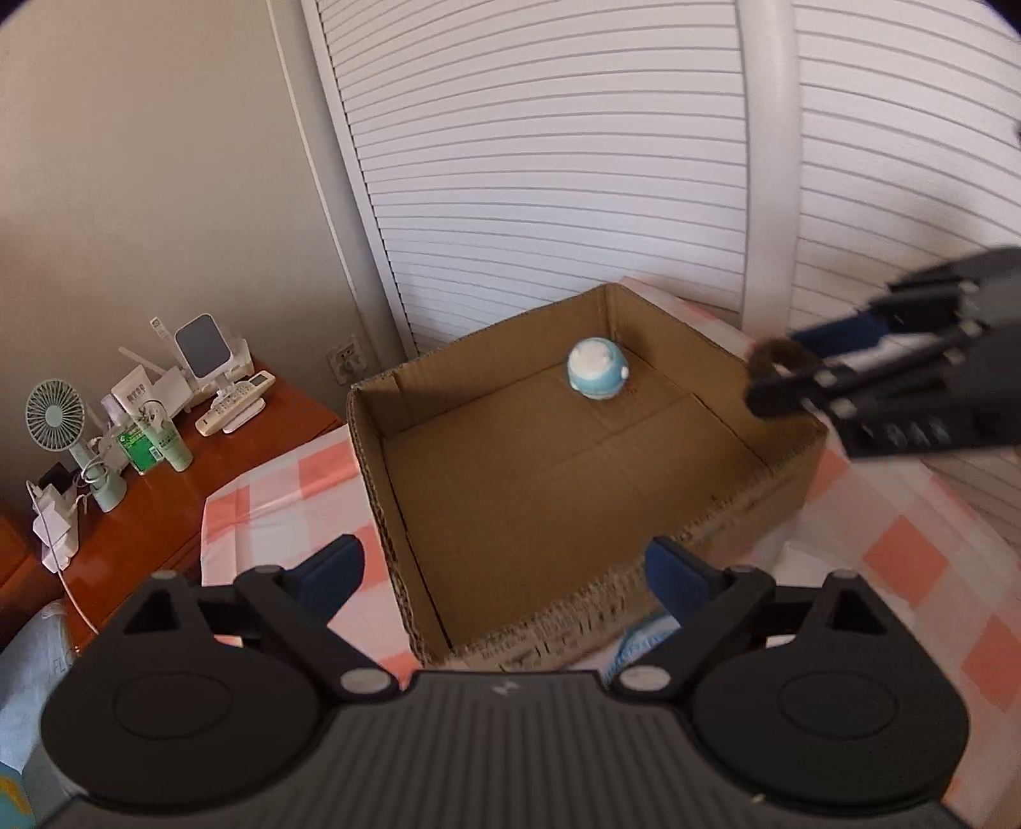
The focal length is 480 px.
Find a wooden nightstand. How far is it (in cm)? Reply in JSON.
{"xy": [154, 528], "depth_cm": 47.2}
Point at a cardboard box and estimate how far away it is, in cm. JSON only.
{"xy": [519, 499], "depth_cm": 33.1}
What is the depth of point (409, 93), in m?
0.59
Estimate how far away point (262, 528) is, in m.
0.37
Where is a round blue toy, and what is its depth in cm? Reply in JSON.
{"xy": [597, 366], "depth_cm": 34.7}
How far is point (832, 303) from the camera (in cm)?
37.1
